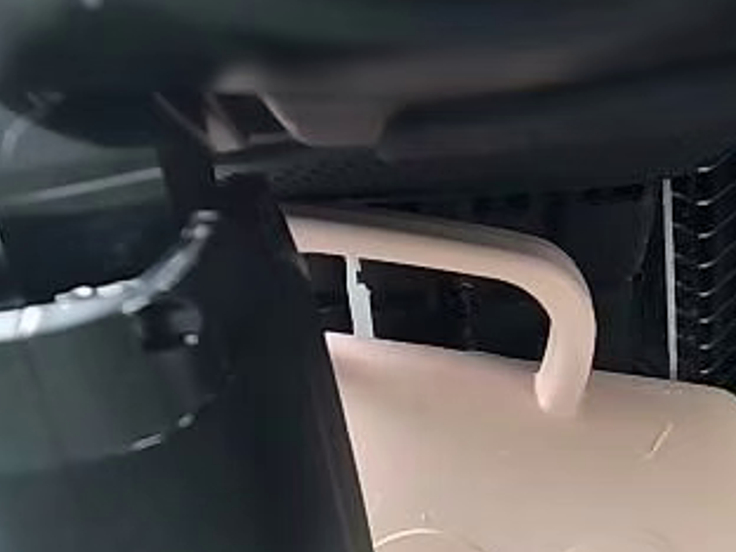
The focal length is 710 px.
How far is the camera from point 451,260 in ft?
0.318

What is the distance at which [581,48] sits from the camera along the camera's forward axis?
0.050 metres

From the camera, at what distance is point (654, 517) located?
0.114m

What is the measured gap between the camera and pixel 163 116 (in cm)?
5.6

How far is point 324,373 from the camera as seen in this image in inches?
2.82

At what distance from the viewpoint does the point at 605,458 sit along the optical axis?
0.375 ft

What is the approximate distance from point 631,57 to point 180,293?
36 millimetres

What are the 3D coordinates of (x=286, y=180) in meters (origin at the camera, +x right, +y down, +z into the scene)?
(-0.010, -0.011, 0.090)

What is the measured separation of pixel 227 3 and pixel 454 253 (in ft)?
0.179

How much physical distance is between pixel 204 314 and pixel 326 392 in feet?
0.066

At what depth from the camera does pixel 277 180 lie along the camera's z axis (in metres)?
0.087

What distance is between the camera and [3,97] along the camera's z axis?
0.180 ft

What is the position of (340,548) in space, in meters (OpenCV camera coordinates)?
(-0.003, 0.027, 0.068)

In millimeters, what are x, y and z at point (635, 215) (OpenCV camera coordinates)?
(42, -9, 112)

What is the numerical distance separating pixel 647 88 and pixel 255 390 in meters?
0.038

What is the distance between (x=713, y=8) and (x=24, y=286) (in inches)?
2.16

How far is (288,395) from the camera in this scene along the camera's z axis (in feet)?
0.206
